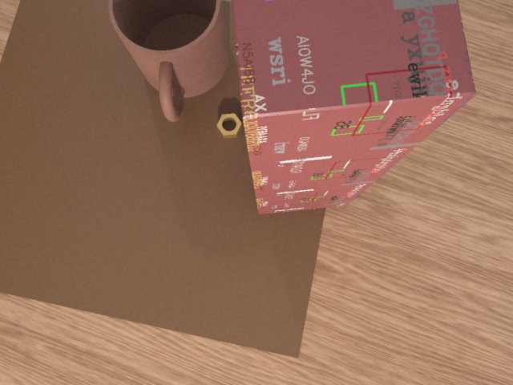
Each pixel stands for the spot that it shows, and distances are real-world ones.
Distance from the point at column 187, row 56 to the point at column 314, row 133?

~20.1 centimetres.

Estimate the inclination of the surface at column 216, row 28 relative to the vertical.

~1°.

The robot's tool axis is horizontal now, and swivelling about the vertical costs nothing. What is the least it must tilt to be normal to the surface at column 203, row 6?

~0°.

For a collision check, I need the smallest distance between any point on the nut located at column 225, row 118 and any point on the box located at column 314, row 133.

~0.7 centimetres.

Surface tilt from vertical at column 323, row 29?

~90°.

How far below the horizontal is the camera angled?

~80°.

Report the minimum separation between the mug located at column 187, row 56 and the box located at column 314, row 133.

~2.8 centimetres.

